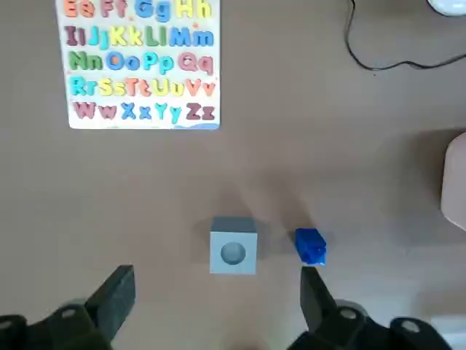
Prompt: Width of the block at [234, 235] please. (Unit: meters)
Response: 0.089 meters

